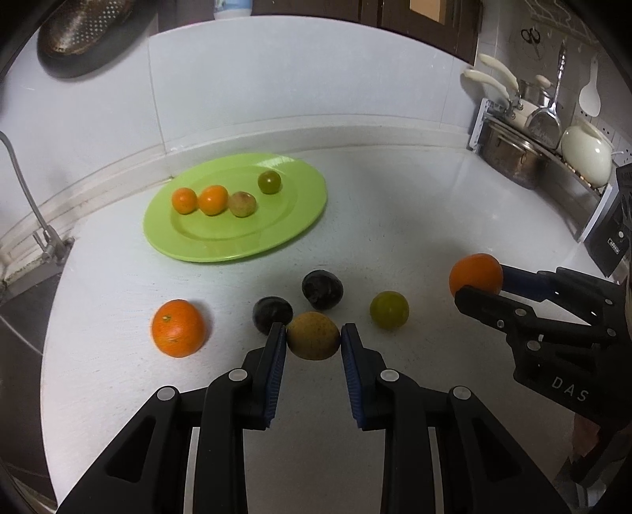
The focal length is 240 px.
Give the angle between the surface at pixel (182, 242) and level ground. ~19 deg
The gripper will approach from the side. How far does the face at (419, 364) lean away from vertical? ~90 deg
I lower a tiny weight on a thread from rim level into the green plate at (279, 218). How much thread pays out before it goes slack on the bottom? ~15 mm
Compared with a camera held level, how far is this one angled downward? ~46 deg
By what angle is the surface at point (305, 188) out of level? ~17 deg
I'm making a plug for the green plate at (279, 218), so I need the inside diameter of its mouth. ~193 mm
